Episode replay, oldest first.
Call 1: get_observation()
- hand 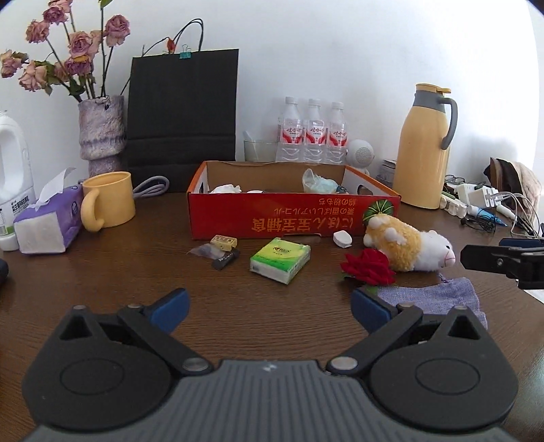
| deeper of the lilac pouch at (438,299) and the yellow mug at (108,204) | the yellow mug |
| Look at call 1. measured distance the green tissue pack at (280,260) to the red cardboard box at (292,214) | 9.5 cm |
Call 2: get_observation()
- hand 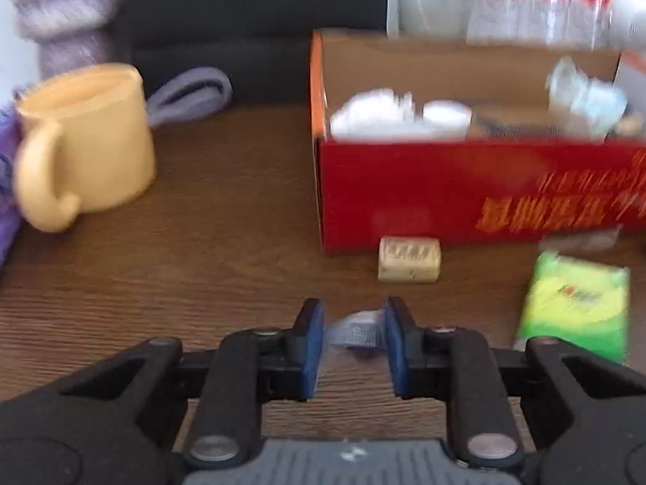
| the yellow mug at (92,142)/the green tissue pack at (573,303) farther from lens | the yellow mug |
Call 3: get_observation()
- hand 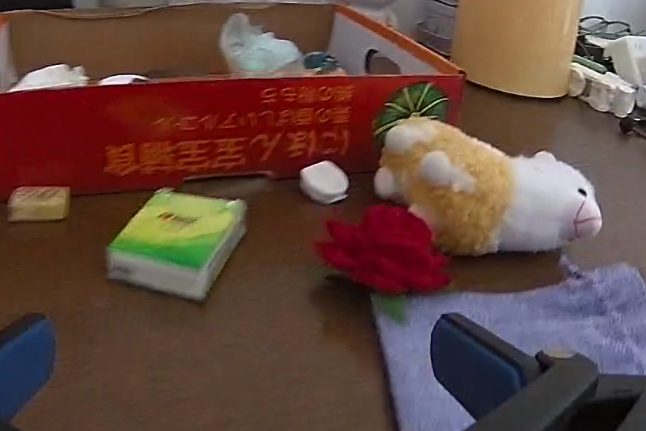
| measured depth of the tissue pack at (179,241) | 28.1 cm |
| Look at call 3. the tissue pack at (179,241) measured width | 5.5 cm |
